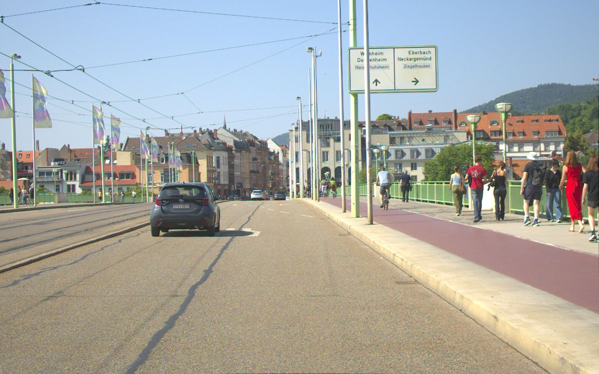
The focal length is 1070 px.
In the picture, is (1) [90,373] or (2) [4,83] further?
(2) [4,83]

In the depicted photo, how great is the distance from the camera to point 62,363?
8592mm

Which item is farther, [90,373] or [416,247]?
[416,247]

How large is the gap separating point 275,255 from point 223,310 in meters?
8.13

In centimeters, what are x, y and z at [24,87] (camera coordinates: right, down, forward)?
(-1911, -669, 7475)

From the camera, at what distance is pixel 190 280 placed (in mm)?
15192

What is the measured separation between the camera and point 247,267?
17.5 metres

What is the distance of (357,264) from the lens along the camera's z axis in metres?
18.0

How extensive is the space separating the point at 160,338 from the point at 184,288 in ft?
14.5

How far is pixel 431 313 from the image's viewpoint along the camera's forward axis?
11608 mm

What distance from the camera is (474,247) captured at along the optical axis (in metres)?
18.4

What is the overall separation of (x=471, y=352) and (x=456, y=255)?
827cm

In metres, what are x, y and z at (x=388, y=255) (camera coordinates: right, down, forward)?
(1.69, 1.35, 19.98)

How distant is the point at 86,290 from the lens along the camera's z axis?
45.8 feet

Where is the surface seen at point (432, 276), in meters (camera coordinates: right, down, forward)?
(1.92, 1.32, 15.17)

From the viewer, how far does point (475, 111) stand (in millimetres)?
39322

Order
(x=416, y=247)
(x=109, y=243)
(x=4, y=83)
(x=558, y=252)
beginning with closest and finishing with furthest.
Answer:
(x=558, y=252), (x=416, y=247), (x=109, y=243), (x=4, y=83)

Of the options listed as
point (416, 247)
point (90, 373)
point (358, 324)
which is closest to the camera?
point (90, 373)

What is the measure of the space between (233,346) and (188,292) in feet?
14.9

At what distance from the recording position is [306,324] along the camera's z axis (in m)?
10.8

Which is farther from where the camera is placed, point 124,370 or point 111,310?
point 111,310

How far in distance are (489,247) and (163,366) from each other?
10.7m

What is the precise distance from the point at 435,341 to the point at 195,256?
10489mm
